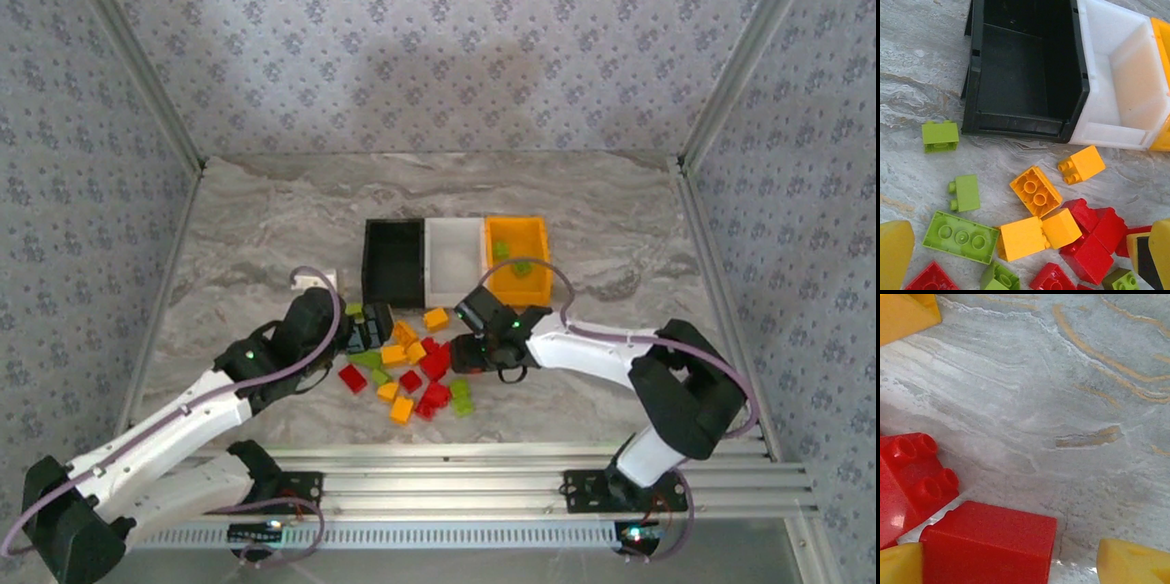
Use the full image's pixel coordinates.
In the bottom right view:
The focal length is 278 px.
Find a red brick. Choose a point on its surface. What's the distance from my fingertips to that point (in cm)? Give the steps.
Where the fingertips would meet: pixel (1012, 553), depth ≈ 9.3 cm
Red brick: pixel (986, 562), depth ≈ 8.4 cm
Ahead = object depth - fingertip depth = 8.4 - 9.3 = -0.9 cm
Right of the fingertips ≈ -0.8 cm
Down from the fingertips ≈ -0.1 cm
Distance = √(ahead² + right² + down²) = √((-0.9)² + (-0.8)² + (-0.1)²) = 1.2 cm
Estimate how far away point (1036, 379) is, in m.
0.105
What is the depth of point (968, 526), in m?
0.094
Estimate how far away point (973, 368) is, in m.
0.109
